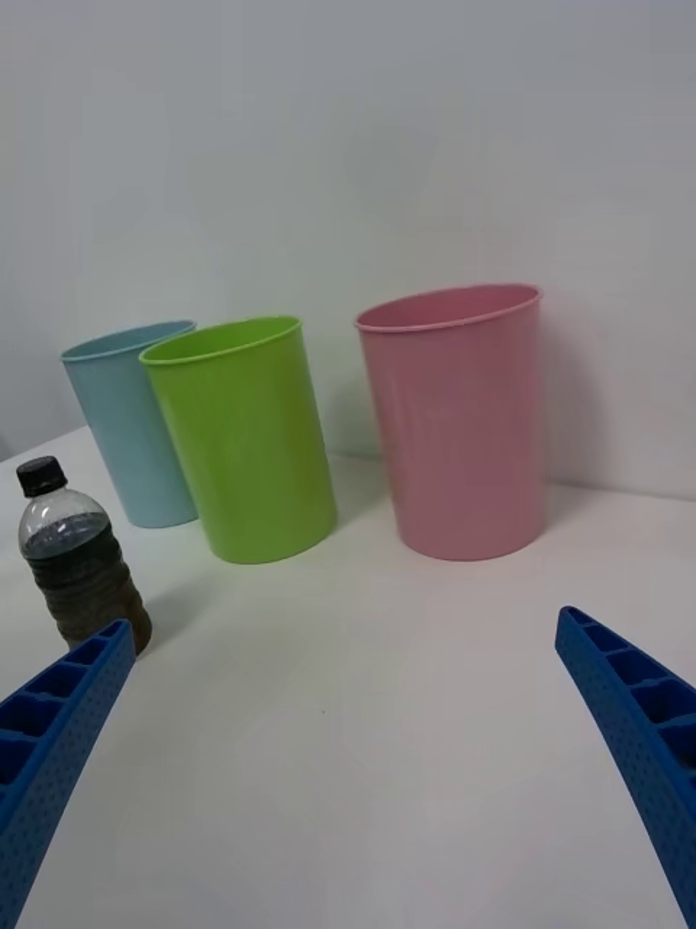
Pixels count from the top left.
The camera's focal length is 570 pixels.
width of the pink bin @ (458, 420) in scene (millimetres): 146
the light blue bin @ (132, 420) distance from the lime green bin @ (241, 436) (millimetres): 182
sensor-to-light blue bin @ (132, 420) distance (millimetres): 649
